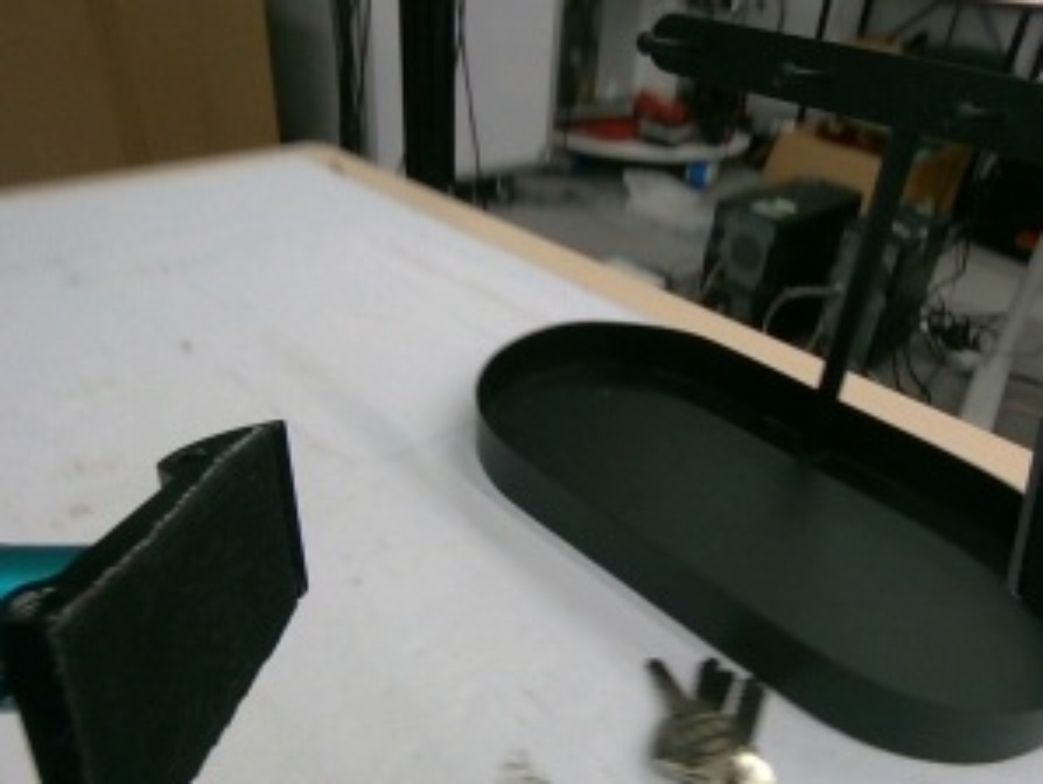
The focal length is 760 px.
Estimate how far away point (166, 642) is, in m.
0.059
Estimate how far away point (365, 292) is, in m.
0.514
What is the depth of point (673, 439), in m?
0.401
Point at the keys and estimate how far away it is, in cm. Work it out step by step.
Position in the image: (708, 733)
Endpoints: (655, 736), (753, 733)
Span in the image = sqrt((753 - 655)**2 + (736 - 733)**2) = 98 px
Actual span ~ 3.4 cm
Depth = focal length * actual span / span in the image = 760 * 3.4 / 98 = 26.4 cm
